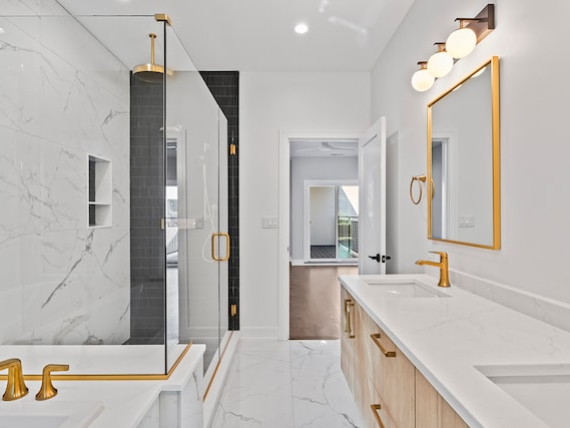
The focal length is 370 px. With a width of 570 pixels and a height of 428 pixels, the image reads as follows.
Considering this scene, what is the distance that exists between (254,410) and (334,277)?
467 centimetres

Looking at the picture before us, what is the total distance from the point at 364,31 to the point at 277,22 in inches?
26.9

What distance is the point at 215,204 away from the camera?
285cm

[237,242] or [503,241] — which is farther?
[237,242]

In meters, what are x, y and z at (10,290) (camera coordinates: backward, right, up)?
(-1.65, -1.22, -0.34)

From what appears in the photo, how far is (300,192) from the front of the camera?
843 cm

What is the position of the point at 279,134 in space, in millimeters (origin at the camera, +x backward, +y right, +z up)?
(-3616, -49, 783)

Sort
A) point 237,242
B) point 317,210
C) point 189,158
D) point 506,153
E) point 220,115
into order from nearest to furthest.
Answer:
1. point 506,153
2. point 189,158
3. point 220,115
4. point 237,242
5. point 317,210

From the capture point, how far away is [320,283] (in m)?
6.25

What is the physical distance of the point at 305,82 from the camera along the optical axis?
363 centimetres

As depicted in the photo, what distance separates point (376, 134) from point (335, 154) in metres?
5.28

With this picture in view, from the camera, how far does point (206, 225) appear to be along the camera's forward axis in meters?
2.52

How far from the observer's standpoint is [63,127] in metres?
1.64

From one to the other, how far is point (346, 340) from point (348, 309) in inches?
10.7

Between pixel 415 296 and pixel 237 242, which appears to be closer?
pixel 415 296

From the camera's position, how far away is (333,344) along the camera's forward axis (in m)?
3.39

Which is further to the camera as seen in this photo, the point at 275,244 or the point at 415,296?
the point at 275,244

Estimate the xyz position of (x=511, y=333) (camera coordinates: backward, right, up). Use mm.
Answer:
(-1134, 709, -373)

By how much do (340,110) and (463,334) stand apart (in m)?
2.88

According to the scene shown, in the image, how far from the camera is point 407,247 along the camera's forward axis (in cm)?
269

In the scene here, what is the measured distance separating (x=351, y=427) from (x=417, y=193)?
1526 mm

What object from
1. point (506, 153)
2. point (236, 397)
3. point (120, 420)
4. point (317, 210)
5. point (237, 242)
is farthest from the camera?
point (317, 210)

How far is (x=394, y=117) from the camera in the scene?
2921mm
